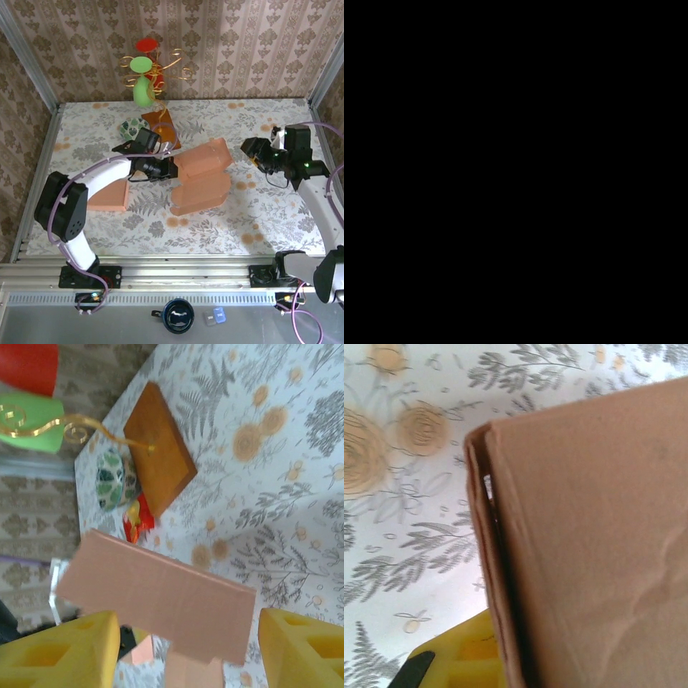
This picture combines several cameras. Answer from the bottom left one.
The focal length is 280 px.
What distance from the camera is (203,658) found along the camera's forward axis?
130 mm

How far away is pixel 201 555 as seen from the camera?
0.41 metres

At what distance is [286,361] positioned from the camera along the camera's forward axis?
11.70 inches

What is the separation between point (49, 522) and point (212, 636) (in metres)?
0.84

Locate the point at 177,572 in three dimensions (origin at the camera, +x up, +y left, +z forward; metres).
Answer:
(-0.029, -0.003, 0.147)

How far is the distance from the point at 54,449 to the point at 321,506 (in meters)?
0.39

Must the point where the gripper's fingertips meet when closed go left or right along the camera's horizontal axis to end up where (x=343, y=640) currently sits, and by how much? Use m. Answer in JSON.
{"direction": "right", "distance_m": 0.037}

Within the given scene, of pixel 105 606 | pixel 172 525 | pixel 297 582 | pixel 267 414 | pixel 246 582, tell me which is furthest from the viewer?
pixel 172 525

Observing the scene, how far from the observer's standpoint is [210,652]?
0.13 m

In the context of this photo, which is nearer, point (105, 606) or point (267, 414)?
point (105, 606)

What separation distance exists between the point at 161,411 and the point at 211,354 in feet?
0.38

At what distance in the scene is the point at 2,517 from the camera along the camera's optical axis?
805mm

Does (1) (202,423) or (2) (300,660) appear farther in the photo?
(1) (202,423)

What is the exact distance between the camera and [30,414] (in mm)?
392

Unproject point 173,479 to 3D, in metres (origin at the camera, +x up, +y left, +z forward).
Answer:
(0.057, -0.003, 0.433)

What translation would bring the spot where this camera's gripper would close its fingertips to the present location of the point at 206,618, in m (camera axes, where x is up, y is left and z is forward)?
(-0.015, -0.011, 0.045)

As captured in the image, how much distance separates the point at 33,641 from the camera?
72mm

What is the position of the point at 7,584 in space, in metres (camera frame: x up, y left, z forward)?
(-0.184, 0.441, 0.766)

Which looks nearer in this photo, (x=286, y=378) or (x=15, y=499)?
(x=286, y=378)

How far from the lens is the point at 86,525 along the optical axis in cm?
79.2

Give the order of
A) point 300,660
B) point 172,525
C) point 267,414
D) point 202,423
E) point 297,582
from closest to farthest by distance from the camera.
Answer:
1. point 300,660
2. point 297,582
3. point 267,414
4. point 202,423
5. point 172,525

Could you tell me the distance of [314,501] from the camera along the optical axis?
27.0cm

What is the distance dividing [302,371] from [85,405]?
20.61 inches

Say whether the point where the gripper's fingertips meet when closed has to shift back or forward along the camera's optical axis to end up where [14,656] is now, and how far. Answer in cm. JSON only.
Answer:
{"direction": "back", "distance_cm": 2.8}

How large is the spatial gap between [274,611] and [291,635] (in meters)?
0.01

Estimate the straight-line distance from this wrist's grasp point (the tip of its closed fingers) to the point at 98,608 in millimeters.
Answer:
57

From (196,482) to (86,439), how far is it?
0.50 metres
